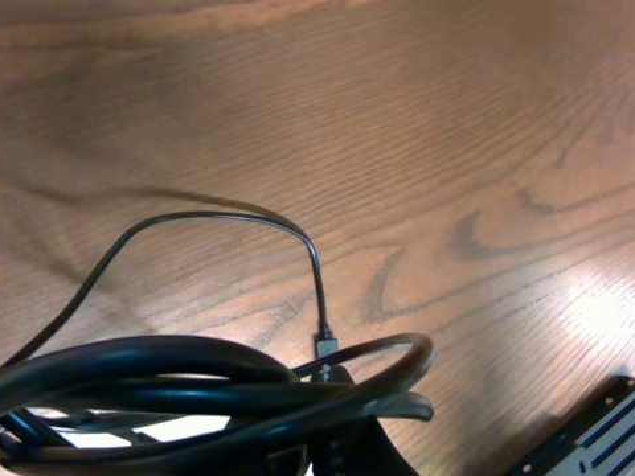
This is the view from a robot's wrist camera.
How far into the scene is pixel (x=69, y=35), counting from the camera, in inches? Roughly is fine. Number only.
10
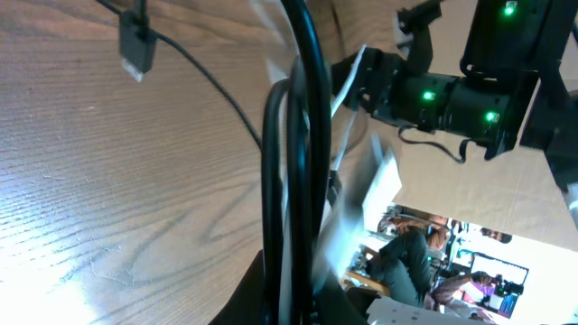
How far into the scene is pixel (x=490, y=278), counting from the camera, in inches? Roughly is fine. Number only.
93
